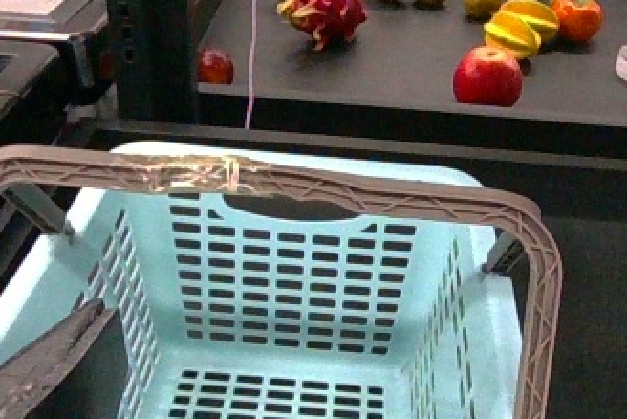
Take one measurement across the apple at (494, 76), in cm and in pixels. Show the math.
Real span ≈ 9.2 cm
Edges: (456, 72), (522, 79)
Span in pixels = √((522 - 456)² + (79 - 72)²) = 66 px
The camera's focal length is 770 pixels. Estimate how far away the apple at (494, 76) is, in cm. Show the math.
Distance = focal length · real span / span in pixels = 770 · 9.2 / 66 = 107.3 cm
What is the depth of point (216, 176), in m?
0.341
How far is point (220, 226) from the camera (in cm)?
61.4
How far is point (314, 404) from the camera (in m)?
0.630
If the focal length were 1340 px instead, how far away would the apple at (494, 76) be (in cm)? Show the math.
Distance = focal length · real span / span in pixels = 1340 · 9.2 / 66 = 186.8 cm
